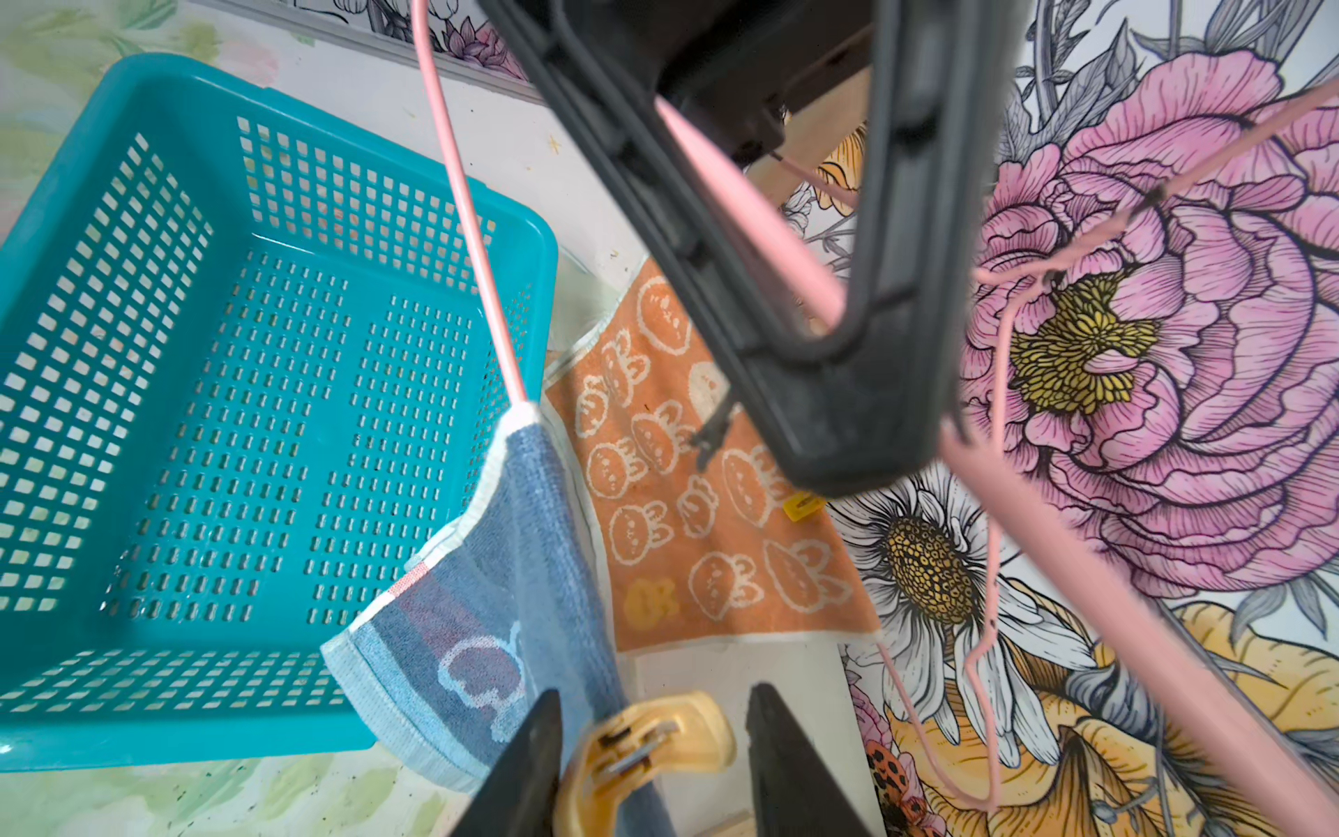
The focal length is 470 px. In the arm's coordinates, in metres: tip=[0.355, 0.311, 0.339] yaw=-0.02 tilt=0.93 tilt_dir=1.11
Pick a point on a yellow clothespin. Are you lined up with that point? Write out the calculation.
Yellow clothespin: at (616, 748)
Going straight down, the gripper lands at: (660, 705)
Offset right in the image ≈ -0.011 m
Offset up in the image ≈ -0.006 m
Image right, in the arm's axes = (cos(yaw), sin(yaw)) = (cos(-0.02), sin(-0.02)) = (1.000, -0.020)
Image up, in the arm's axes = (-sin(yaw), cos(yaw)) = (0.020, 1.000)
Move = offset right × image right + offset up × image up = -0.011 × (1.000, -0.020) + (-0.006) × (0.020, 1.000) = (-0.011, -0.006) m
New position = tip + move = (0.355, 0.311) + (-0.011, -0.006) = (0.344, 0.305) m
Distance to move = √((-0.011)² + (-0.006)²) = 0.013 m
Lined up (within 0.02 m)? 0.013 < 0.02, so yes
